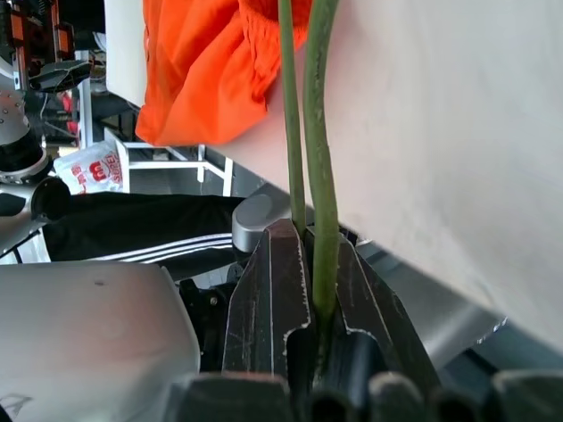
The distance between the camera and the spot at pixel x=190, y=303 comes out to 308 mm.
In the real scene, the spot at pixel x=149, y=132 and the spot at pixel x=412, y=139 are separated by 332 mm, point to point.
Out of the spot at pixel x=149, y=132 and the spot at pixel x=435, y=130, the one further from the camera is the spot at pixel x=149, y=132.
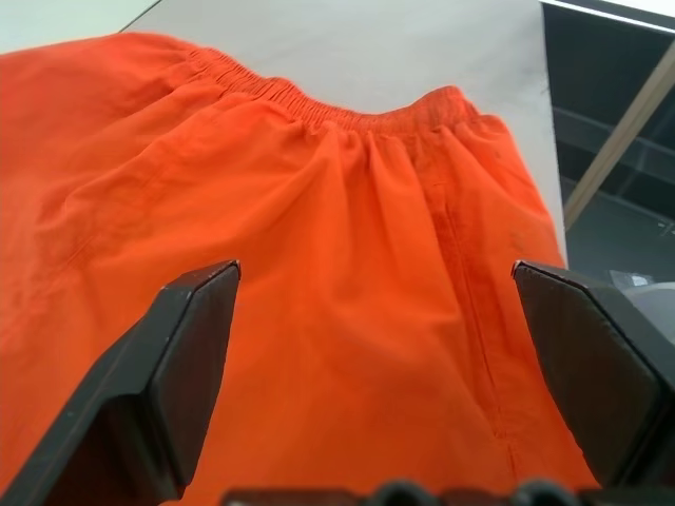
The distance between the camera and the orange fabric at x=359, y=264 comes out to 202 mm.
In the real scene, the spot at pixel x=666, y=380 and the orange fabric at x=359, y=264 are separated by 148 mm, point to point.
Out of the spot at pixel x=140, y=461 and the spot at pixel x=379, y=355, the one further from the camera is the spot at pixel x=379, y=355.
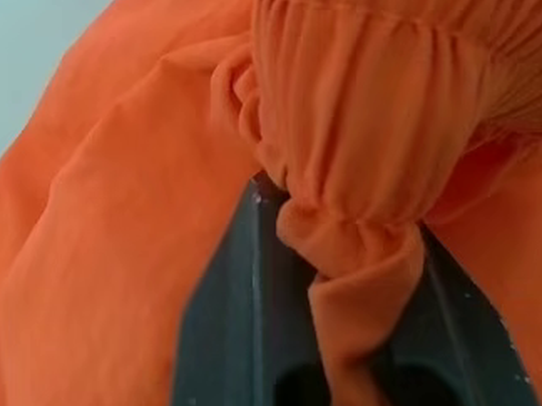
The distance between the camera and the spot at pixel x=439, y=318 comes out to 65 mm.
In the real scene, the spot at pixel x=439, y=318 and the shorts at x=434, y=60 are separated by 25 mm, point to point.
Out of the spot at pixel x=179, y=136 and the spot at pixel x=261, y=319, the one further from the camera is the spot at pixel x=179, y=136.
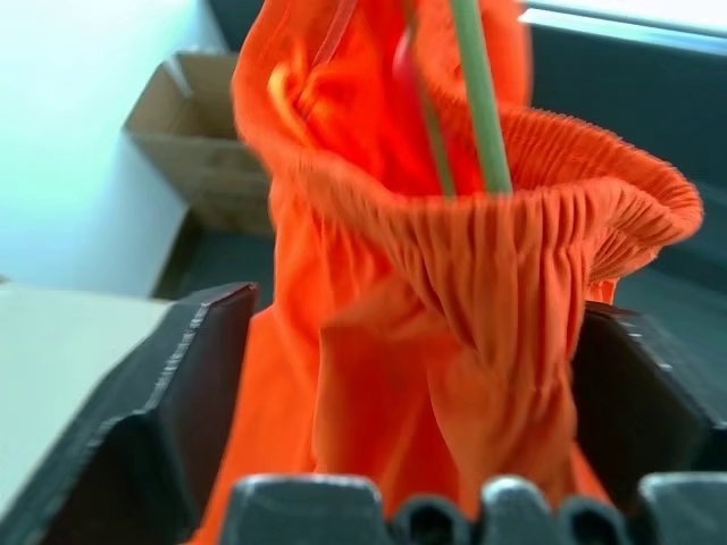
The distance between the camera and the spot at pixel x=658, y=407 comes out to 64 mm.
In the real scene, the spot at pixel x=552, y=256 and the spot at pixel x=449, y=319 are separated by 18 mm, point to point.
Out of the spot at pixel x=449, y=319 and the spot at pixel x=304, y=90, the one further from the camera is the spot at pixel x=304, y=90.
